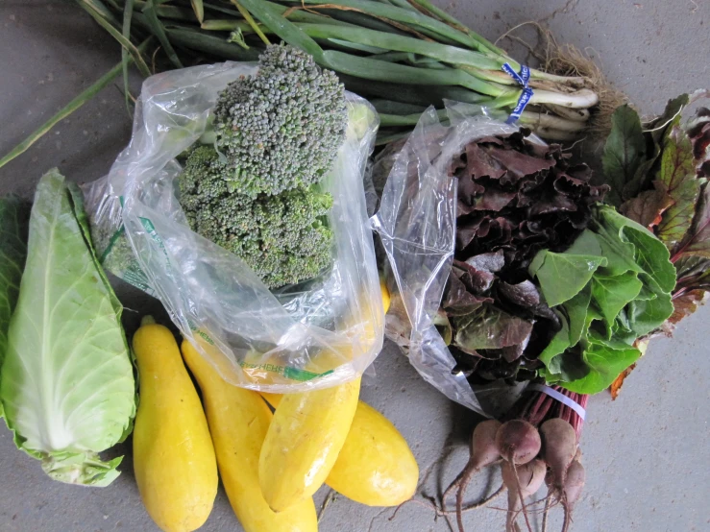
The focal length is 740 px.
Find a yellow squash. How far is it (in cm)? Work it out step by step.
Location: (308, 436)
Opposite edges: (270, 505), (387, 290)
Span in the image = sqrt((387 - 270)**2 + (505 - 290)**2) = 245 px
Actual span ~ 20.2 cm
Distance from the camera = focal length * actual span / span in the image = 740 * 20.2 / 245 = 61.0 cm
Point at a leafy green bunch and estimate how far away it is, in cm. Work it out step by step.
Location: (602, 300)
Opposite edges: (572, 390), (629, 221)
Span in the image = sqrt((629 - 572)**2 + (390 - 221)**2) = 178 px
Actual span ~ 14.9 cm
Distance from the camera = focal length * actual span / span in the image = 740 * 14.9 / 178 = 61.9 cm
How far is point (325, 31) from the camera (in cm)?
60.9
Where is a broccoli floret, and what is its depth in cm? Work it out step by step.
Location: (281, 122)
Opposite edges: (249, 195), (310, 57)
Span in the image = sqrt((310 - 249)**2 + (195 - 57)**2) = 151 px
Actual span ~ 11.0 cm
Distance from the camera = focal length * actual span / span in the image = 740 * 11.0 / 151 = 53.9 cm
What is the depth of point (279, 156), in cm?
53.7
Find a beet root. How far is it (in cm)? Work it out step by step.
Location: (558, 449)
Opposite edges: (557, 418), (559, 494)
Span in the image = sqrt((559 - 557)**2 + (494 - 418)**2) = 76 px
Actual span ~ 7.1 cm
Distance from the camera = focal length * actual span / span in the image = 740 * 7.1 / 76 = 69.1 cm
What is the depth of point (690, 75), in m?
0.810
